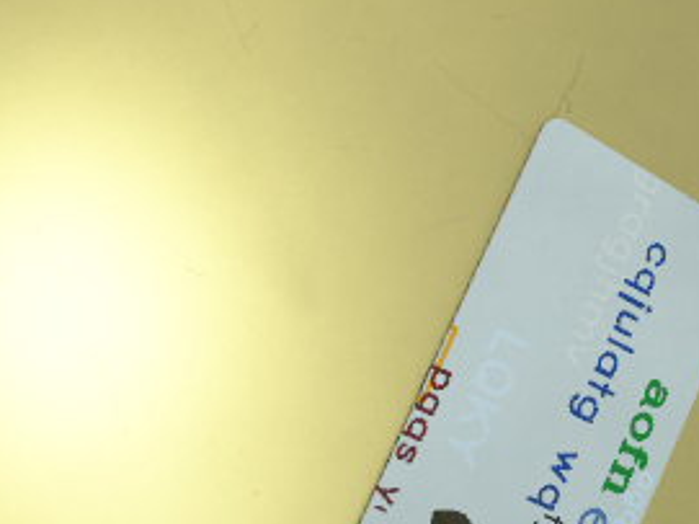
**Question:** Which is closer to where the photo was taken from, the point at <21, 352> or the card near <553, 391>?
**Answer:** the point at <21, 352>

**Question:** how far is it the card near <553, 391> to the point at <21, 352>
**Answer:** That's roughly 9.1 cm.

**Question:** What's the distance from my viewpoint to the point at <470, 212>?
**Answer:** Estimated at 15.6 cm.

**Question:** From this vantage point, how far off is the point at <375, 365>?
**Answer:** Around 15.3 cm.

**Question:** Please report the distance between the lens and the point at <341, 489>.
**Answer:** That's 15.4 cm.

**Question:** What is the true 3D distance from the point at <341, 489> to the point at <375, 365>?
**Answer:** Somewhere around 2.0 cm.

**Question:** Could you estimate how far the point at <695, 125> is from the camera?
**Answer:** I'd estimate 17.4 cm.

